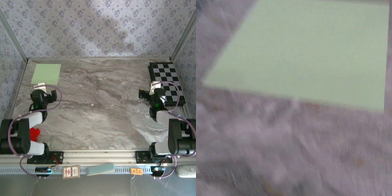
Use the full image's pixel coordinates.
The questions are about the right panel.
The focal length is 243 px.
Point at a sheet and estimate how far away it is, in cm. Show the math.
Pixel: (306, 47)
Opposite edges: (233, 35), (386, 57)
Size in pixels = √((386 - 233)² + (57 - 35)²) = 155 px
Actual size ≈ 19.8 cm
Depth = focal length × actual size / size in pixels = 243 × 19.8 / 155 = 31.0 cm
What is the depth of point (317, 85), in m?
0.26
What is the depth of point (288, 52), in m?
0.29
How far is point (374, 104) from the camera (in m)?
0.24
